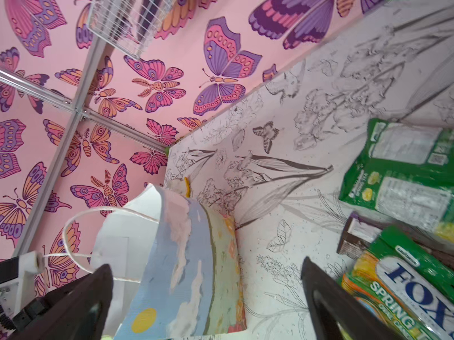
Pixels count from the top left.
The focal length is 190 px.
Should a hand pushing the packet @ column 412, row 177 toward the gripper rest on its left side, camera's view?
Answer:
no
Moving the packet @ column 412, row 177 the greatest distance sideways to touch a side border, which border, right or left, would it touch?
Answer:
left
